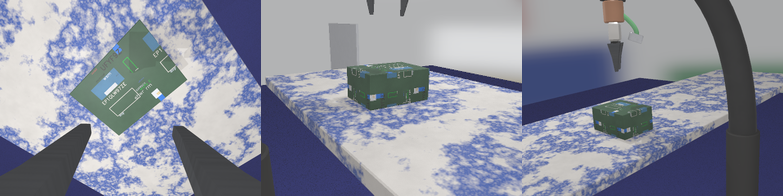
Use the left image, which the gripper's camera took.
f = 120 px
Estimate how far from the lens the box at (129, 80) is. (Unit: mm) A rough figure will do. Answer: 197 mm
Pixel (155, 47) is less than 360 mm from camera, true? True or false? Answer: true
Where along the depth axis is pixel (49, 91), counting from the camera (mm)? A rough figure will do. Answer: 278 mm
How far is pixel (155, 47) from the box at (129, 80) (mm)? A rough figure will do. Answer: 61 mm
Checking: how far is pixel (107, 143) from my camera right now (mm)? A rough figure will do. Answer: 333 mm
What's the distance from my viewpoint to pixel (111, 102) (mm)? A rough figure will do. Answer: 209 mm
